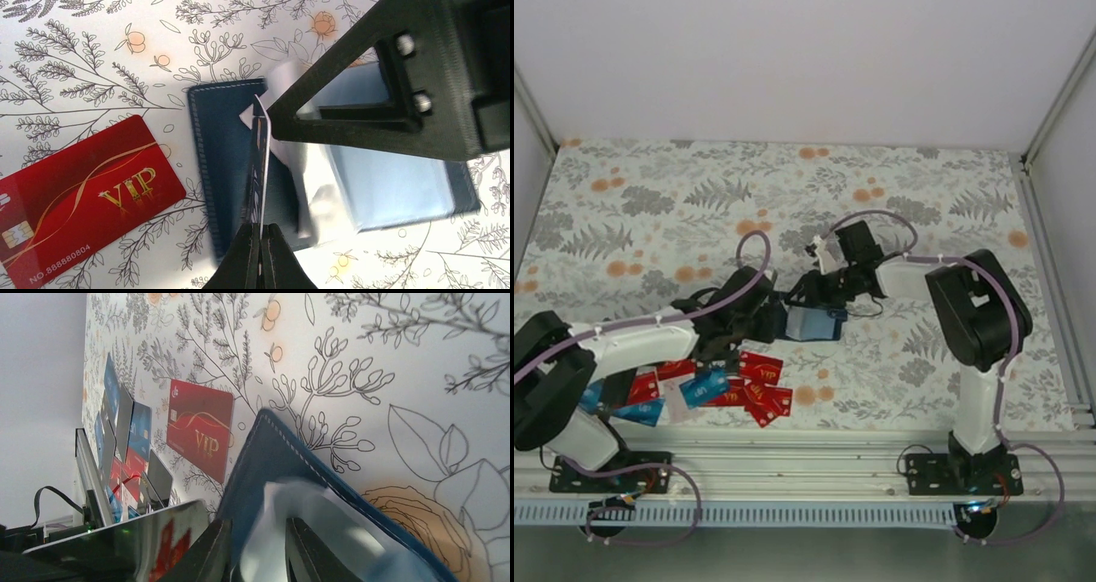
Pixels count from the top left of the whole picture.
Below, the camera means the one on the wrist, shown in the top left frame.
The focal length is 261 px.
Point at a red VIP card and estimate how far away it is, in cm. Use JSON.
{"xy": [90, 192], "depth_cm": 13.3}
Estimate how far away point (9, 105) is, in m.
0.131
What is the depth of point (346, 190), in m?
0.146
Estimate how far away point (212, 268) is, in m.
0.140
